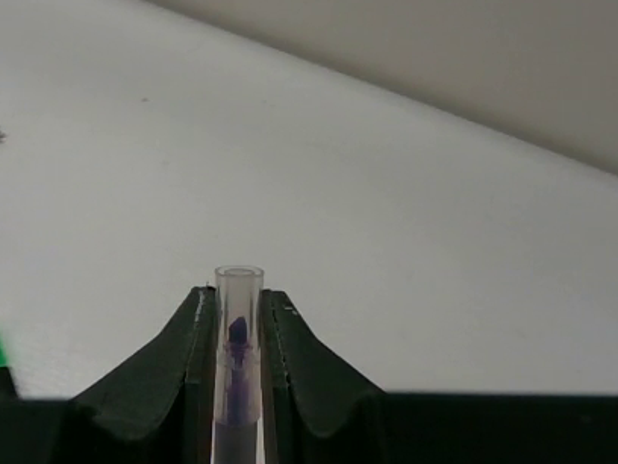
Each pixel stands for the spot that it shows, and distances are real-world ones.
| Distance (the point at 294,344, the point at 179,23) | 22.9 inches |
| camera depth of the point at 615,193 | 23.8 inches |
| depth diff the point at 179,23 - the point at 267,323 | 19.6 inches |
